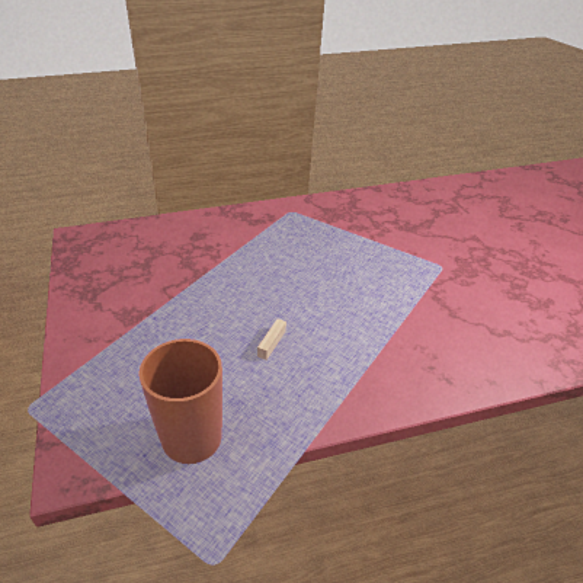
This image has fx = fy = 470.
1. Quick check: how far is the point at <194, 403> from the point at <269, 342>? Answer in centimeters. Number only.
22.6
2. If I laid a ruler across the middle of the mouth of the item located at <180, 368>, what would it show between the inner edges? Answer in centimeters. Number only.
8.0
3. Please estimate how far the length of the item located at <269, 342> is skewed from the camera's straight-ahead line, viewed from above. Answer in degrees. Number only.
21
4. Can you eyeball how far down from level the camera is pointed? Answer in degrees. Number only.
39
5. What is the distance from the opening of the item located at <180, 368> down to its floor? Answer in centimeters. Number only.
12.4
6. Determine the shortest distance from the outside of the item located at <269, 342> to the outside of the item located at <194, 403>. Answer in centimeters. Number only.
11.9
